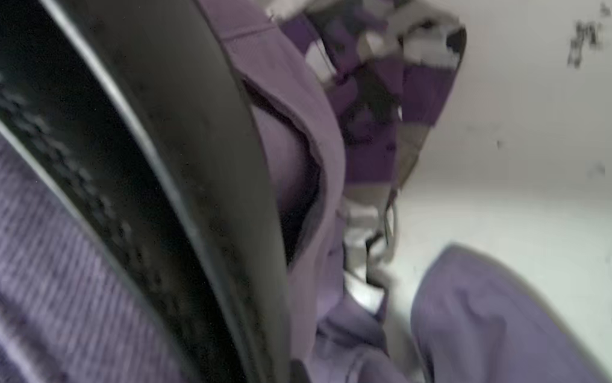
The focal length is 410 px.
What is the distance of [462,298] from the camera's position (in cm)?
37.8

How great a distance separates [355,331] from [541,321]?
0.471 feet

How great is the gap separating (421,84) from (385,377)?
274 mm

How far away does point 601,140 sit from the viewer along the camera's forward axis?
15.24 inches

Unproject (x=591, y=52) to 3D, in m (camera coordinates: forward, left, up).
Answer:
(0.412, -0.268, 0.126)

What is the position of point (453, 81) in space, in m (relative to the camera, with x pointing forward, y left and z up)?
(0.448, -0.155, 0.111)

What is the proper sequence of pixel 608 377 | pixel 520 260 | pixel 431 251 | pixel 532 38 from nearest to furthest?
pixel 608 377 < pixel 520 260 < pixel 431 251 < pixel 532 38

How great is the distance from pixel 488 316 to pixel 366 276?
0.333 feet

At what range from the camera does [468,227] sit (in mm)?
400

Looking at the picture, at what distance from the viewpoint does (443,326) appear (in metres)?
0.375

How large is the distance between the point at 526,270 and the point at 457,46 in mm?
222

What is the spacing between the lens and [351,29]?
1.411 feet

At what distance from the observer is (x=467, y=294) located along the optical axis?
37.8 centimetres

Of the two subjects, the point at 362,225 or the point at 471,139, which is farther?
the point at 471,139

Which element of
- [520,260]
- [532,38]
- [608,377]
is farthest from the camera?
[532,38]

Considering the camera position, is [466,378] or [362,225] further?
[362,225]

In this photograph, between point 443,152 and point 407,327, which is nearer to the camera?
point 407,327

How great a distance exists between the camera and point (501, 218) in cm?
39.4

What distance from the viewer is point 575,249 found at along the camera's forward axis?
1.210 feet

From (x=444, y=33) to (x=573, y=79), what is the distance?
5.01 inches

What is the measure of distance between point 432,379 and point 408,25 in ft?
0.977

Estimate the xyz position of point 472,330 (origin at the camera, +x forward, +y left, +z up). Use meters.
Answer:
(0.366, -0.134, -0.104)

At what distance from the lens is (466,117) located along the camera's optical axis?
0.432 meters
